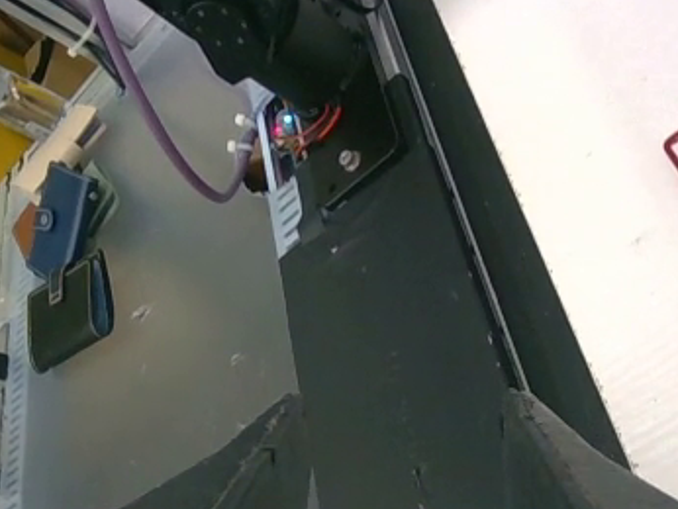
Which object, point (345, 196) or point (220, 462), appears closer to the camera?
point (220, 462)

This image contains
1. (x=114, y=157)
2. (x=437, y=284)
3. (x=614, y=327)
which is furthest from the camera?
(x=114, y=157)

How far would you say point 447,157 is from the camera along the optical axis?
444mm

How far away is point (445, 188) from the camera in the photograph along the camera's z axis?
0.430 m

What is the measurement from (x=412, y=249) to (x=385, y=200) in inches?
1.76

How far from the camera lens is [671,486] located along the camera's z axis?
27.9 cm

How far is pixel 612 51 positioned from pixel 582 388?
0.173 meters

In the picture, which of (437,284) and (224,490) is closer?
(224,490)

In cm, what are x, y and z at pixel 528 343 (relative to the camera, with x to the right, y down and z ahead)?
(9.0, 4.2, 35.4)

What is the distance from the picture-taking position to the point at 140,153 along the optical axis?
28.82 inches

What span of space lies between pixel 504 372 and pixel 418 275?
3.30 inches

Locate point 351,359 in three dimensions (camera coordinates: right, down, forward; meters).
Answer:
(0.008, 0.059, 0.427)

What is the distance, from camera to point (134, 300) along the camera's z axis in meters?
0.635

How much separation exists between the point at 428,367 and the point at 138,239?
361 mm

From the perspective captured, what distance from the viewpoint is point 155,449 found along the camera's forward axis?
21.09 inches

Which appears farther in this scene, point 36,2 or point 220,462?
point 36,2

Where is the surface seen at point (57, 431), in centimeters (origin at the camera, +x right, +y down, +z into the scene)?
(-23.2, 14.8, 64.7)

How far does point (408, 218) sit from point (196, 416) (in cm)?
20.1

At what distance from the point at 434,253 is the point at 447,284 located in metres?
0.023

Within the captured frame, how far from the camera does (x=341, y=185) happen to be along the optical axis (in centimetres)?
48.2

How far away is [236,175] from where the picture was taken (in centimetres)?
57.1

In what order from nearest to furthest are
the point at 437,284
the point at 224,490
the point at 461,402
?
the point at 224,490 → the point at 461,402 → the point at 437,284

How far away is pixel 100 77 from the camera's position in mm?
877
